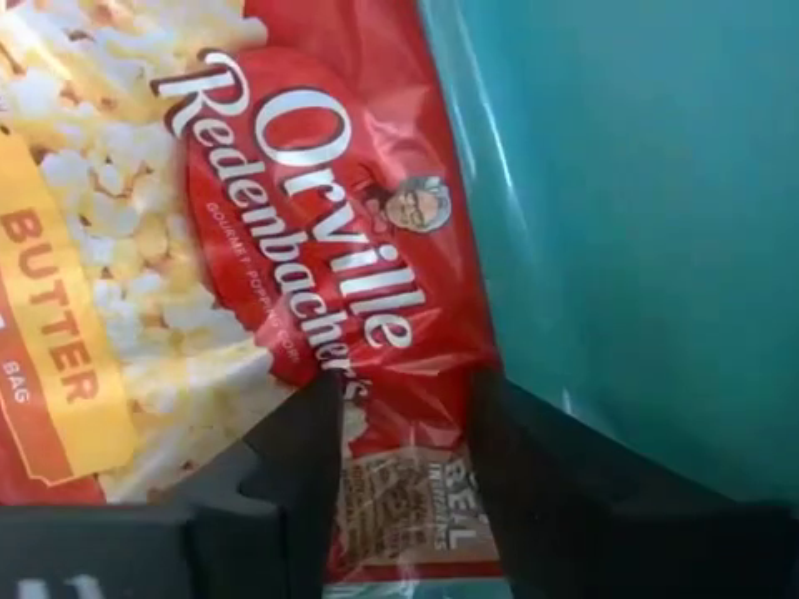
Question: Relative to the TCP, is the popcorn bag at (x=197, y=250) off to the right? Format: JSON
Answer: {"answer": false}

